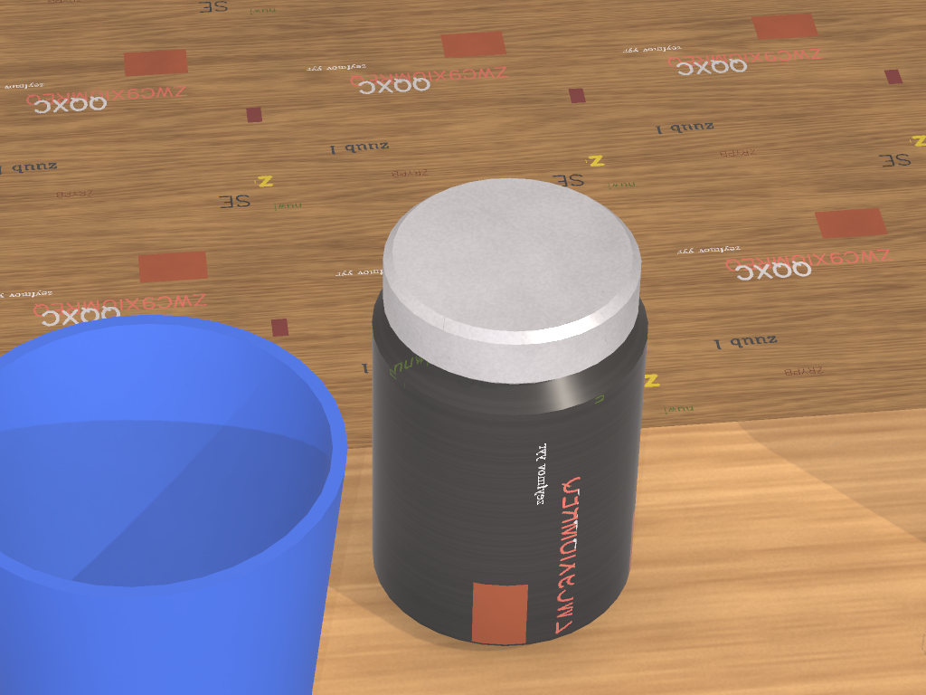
Could you estimate how far point column 675, row 98 is from the camera? Round it. Reply in plain English.

220 cm, roughly.

Depth check: is the jar at column 506, row 411 in front of point column 657, row 41 from the camera's point of view?

Yep

how far away is point column 406, row 202 from the camera in this shot
Round it. Reply in plain English.

Looks like 211 cm.

Under 290 cm from the camera, point column 690, row 60?

Yep

Which is the far one, point column 345, row 30 or point column 471, row 443? Reply in plain English.

Point column 345, row 30 is the farther one.

